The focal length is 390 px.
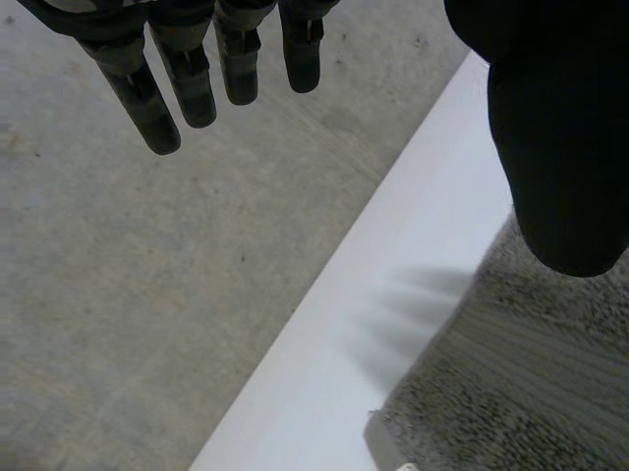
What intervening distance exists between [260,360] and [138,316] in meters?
0.17

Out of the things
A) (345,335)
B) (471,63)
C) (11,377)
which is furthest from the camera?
(471,63)

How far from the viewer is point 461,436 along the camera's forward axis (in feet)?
0.56

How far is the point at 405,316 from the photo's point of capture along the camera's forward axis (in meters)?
0.27

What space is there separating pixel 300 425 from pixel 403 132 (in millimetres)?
437

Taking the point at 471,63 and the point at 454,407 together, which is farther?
the point at 471,63

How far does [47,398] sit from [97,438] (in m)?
0.08

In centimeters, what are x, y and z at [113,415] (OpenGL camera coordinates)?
(-25.4, -22.3, -48.1)

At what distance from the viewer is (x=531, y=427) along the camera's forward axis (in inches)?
5.78

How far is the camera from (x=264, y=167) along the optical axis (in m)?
0.53

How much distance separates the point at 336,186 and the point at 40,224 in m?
0.38

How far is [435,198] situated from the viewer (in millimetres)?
354

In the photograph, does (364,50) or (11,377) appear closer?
(11,377)

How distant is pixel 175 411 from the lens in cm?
49.9

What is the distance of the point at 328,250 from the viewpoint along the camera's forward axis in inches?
21.68

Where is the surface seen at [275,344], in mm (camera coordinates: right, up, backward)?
(-53, -143, -518)

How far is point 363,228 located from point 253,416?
260mm

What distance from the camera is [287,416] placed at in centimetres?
33.8

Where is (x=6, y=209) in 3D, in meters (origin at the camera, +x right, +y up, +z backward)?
(-0.365, 0.035, -0.452)

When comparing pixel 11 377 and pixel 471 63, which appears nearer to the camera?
pixel 11 377

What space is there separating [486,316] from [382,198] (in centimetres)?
32.0

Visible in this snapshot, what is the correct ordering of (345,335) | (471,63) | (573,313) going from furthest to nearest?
(471,63), (345,335), (573,313)

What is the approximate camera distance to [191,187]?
0.50m
